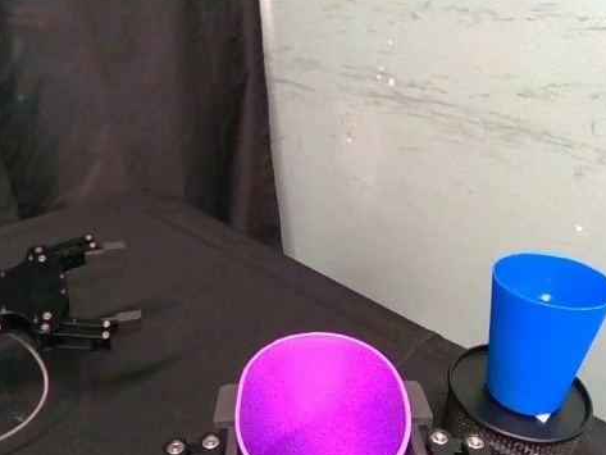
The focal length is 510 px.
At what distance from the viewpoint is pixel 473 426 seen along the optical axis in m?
0.301

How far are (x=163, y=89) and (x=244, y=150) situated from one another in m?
0.212

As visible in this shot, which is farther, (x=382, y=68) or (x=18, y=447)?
(x=382, y=68)

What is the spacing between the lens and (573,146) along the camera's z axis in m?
0.629

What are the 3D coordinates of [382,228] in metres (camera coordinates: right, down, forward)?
(0.142, 0.002, 0.912)

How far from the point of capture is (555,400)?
0.294 meters

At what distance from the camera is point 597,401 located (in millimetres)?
704

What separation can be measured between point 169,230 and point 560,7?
0.576 meters

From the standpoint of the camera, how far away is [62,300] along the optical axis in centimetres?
37.7

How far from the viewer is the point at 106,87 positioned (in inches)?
31.59

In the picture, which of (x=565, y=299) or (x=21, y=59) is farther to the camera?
(x=21, y=59)

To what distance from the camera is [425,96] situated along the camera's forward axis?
0.764 meters

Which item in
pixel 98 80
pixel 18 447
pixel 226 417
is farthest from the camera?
pixel 98 80

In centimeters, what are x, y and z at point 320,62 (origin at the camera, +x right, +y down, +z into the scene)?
(3.1, -29.4, 90.4)

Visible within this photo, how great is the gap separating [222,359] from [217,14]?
2.132 ft

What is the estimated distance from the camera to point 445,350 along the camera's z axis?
0.497 m

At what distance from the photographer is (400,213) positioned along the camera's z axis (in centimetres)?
87.1

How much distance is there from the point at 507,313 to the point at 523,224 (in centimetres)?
47.3

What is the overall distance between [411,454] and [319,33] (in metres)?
0.847

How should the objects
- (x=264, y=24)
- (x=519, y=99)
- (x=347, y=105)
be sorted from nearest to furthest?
(x=519, y=99) < (x=347, y=105) < (x=264, y=24)

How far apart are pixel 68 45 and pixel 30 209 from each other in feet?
0.858

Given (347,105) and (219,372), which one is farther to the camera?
(347,105)

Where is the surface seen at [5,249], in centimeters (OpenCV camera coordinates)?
(-41.3, 3.0, 68.1)
